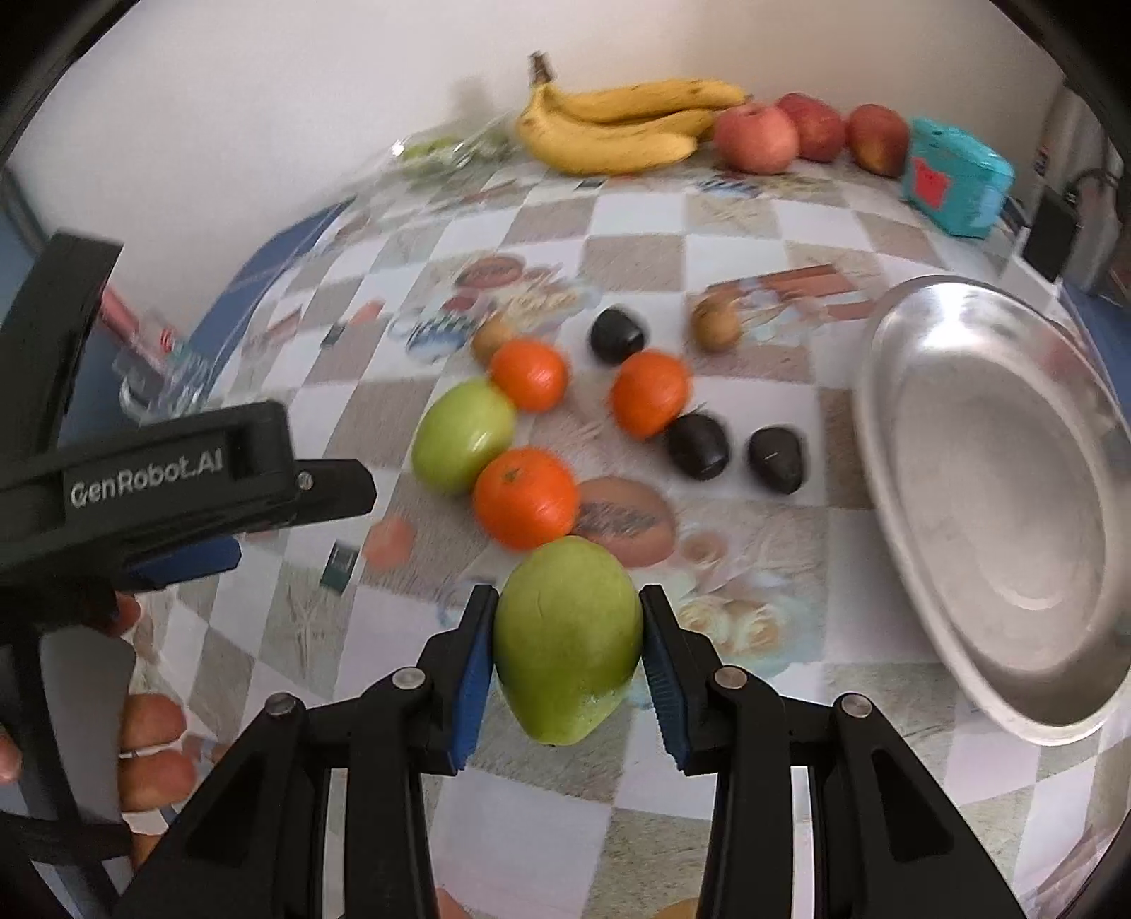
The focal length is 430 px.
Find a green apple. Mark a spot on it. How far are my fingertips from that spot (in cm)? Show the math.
Where the fingertips would meet: at (567, 605), depth ≈ 12.9 cm
Green apple: at (464, 435), depth ≈ 16.7 cm
Forward = object depth - fingertip depth = 16.7 - 12.9 = 3.8 cm
Right of the fingertips ≈ -4.0 cm
Down from the fingertips ≈ -5.7 cm
Straight-line distance = √(forward² + right² + down²) = √(3.8² + (-4.0)² + (-5.7)²) = 7.9 cm
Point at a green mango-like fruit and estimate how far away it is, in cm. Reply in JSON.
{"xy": [570, 650], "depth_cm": 9.2}
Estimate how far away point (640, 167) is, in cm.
28.7
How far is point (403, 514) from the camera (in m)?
0.196
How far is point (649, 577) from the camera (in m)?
0.156
